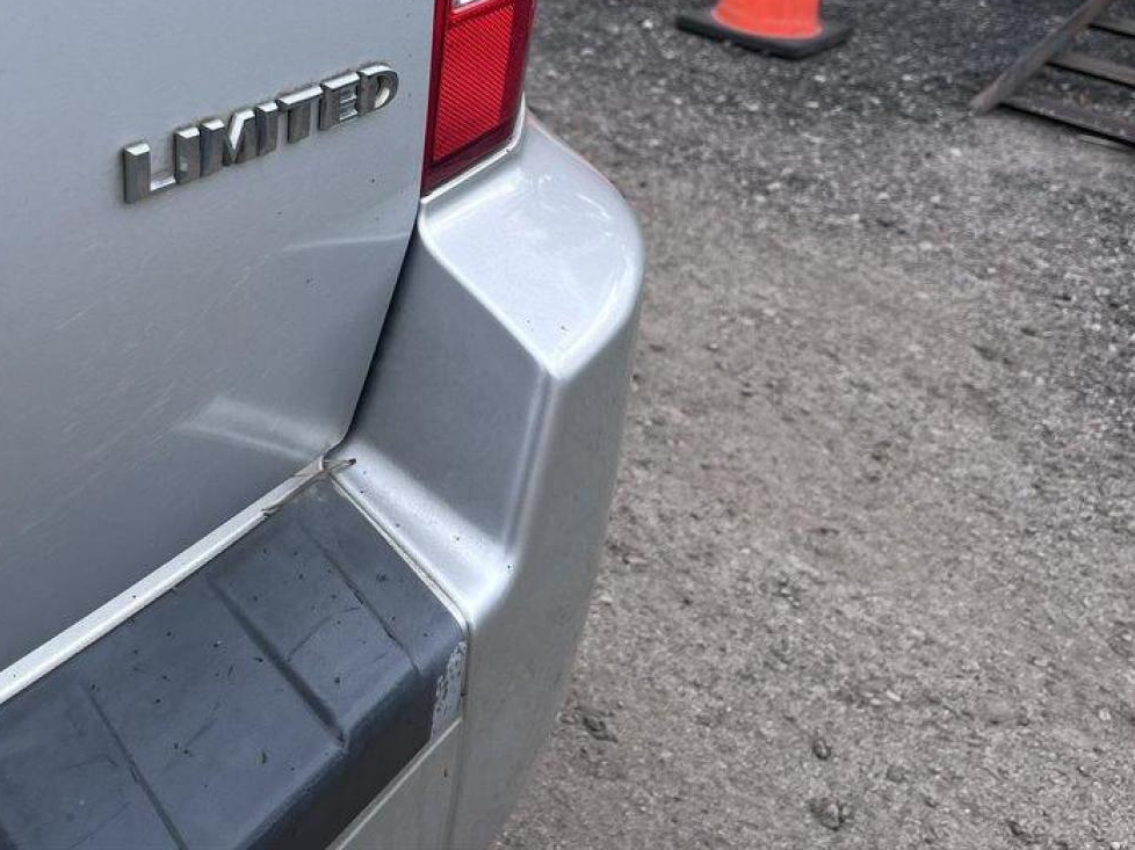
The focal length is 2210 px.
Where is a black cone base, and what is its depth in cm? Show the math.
Pixel: (765, 42)
Opposite edges: (676, 26), (845, 41)
Size in the image = sqrt((845 - 676)**2 + (41 - 26)**2) = 170 px
Real size ~ 32.9 cm
Depth = focal length * real size / size in the image = 2210 * 32.9 / 170 = 427.7 cm
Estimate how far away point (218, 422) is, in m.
2.218
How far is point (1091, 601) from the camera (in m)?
2.915
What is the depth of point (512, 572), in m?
2.269
